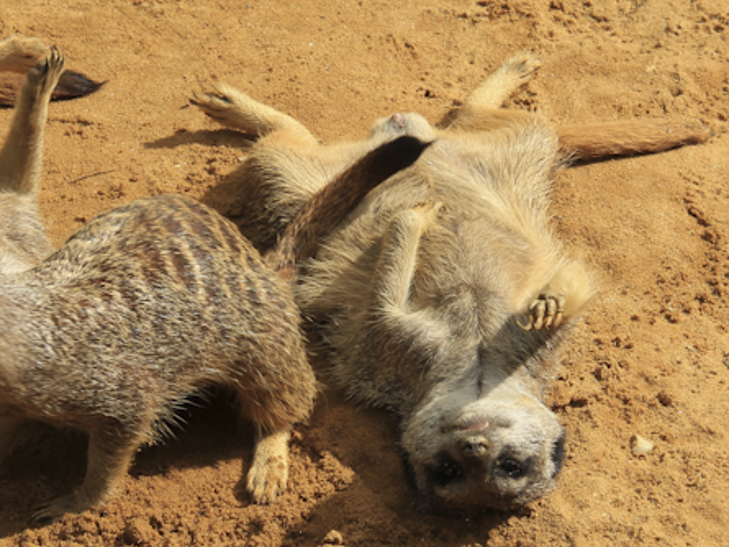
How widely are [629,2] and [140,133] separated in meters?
2.01

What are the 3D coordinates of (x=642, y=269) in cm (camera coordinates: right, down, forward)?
(93, -1, 418)

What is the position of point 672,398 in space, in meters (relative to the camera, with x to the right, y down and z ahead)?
(0.92, 0.37, 3.74)

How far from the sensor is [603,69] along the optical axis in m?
4.87

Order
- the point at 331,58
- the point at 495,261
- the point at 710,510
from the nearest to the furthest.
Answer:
the point at 710,510 → the point at 495,261 → the point at 331,58

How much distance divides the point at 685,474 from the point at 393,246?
1.21 meters

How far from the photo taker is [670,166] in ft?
14.7

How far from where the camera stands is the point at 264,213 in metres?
4.44

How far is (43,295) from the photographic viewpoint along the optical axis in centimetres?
355

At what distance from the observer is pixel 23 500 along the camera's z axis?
369cm

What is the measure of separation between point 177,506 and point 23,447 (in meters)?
0.56

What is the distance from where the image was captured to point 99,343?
3555mm

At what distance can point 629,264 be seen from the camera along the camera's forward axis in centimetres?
422

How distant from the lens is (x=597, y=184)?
448 cm

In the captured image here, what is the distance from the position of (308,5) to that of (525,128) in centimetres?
115

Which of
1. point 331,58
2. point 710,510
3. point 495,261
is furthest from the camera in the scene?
point 331,58

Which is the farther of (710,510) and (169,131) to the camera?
(169,131)

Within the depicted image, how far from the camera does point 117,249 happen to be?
3.75 m

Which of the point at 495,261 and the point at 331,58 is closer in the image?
the point at 495,261

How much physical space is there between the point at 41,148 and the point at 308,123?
0.98 meters

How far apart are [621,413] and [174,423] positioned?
1.34 metres

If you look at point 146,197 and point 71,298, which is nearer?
point 71,298

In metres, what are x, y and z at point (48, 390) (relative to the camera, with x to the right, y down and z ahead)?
(-0.84, 0.31, 3.44)
